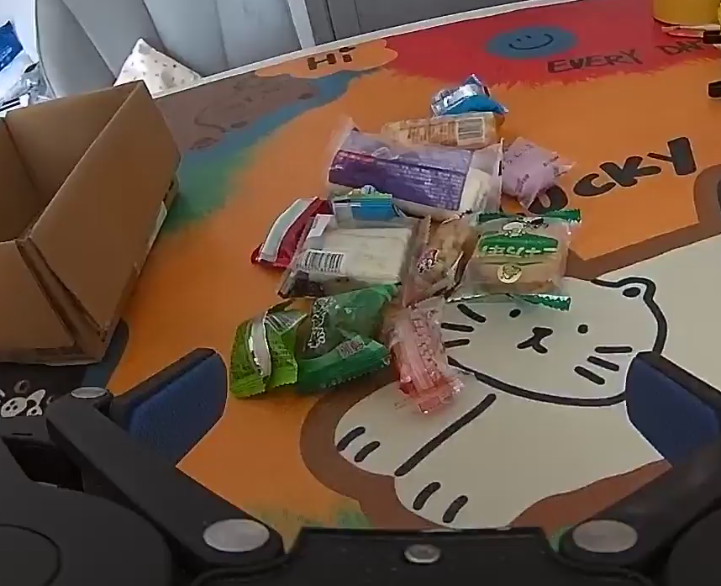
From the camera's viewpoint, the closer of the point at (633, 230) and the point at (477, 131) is the point at (633, 230).
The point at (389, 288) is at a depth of 30.2 cm.
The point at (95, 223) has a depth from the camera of 33.6 cm.
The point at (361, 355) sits 28.2 cm from the camera.
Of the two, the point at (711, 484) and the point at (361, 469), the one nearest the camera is the point at (711, 484).
